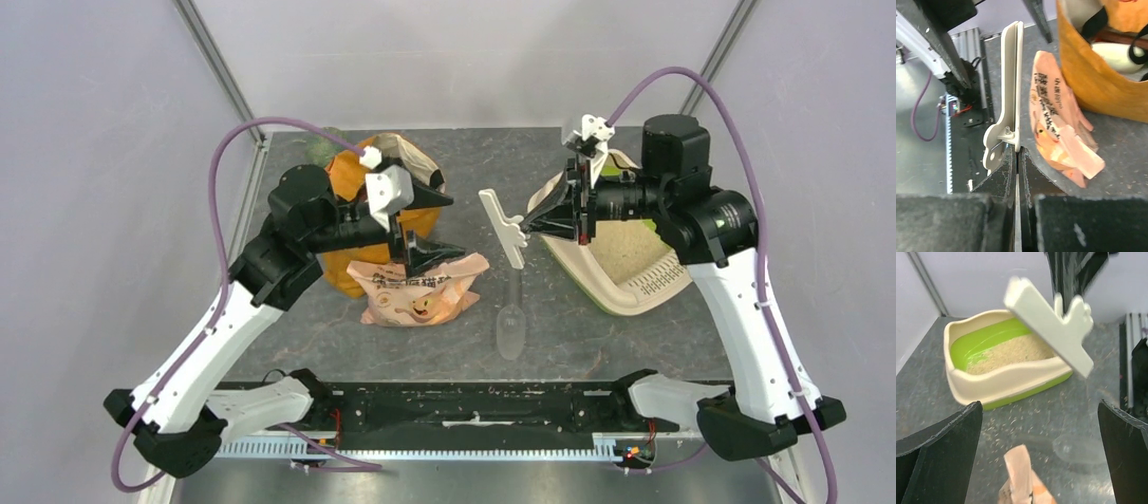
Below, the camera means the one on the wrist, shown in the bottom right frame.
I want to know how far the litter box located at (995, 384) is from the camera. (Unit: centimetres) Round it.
~54cm
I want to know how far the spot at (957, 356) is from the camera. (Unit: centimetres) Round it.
~69cm
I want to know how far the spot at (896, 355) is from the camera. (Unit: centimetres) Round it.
~80cm
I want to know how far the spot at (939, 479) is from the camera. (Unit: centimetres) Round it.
~9cm
